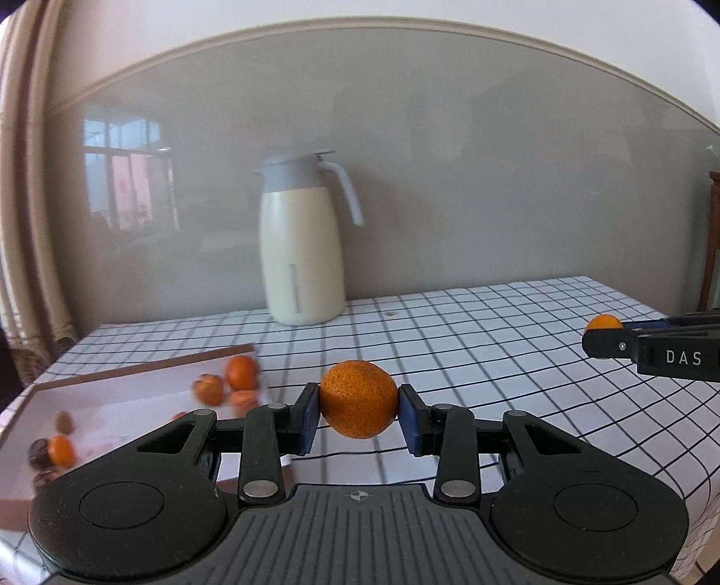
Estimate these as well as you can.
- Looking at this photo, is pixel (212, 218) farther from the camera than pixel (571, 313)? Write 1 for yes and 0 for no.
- 1
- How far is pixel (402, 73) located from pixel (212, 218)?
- about 462 mm
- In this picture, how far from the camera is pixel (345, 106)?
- about 541 mm
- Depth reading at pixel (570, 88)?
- about 540 mm
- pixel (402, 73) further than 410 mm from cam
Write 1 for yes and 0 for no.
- 1
